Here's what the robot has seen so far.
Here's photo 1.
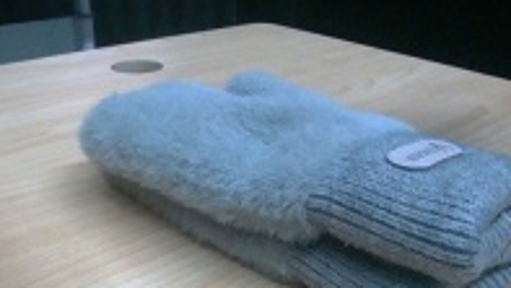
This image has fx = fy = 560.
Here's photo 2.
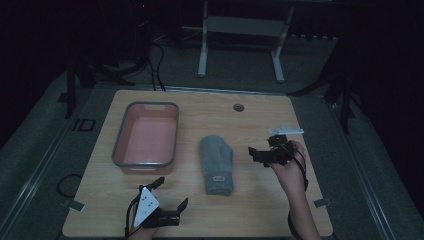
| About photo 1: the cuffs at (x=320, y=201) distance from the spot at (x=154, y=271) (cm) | 8.3 |
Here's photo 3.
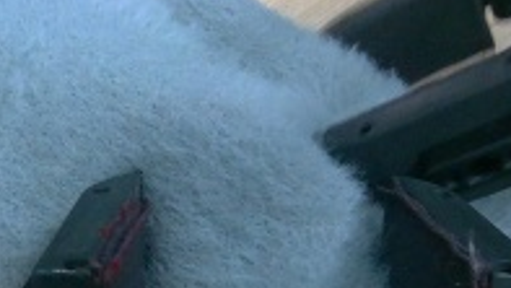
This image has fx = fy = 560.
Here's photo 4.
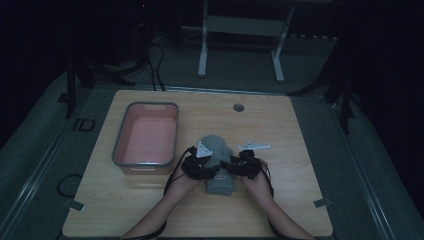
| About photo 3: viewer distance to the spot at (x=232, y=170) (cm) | 9.4 |
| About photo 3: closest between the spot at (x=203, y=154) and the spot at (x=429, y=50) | spot at (x=203, y=154) |
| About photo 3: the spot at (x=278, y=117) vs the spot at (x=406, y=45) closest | spot at (x=278, y=117) |
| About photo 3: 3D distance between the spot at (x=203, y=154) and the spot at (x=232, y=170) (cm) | 0.6 |
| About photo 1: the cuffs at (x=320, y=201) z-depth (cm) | 20.6 |
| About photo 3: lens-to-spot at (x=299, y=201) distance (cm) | 9.3 |
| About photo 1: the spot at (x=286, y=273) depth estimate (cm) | 23.4 |
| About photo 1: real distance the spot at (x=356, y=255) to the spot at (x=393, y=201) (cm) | 3.2 |
